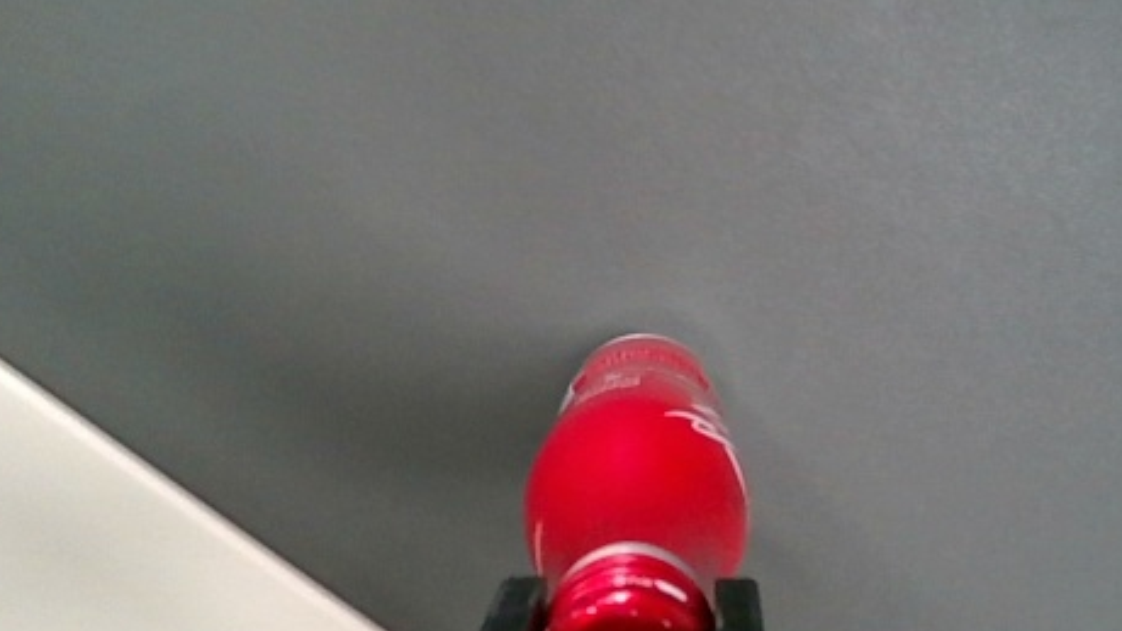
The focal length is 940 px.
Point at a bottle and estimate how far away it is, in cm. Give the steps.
Pixel: (634, 500)
Opposite edges: (529, 548), (743, 548)
Span in the image = 743 - 529 = 214 px
Physical span ≈ 4.1 cm
Distance from the camera = focal length × physical span / span in the image = 940 × 4.1 / 214 = 18.0 cm
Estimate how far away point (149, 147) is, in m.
0.32
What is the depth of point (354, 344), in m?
0.32
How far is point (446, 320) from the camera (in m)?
0.32
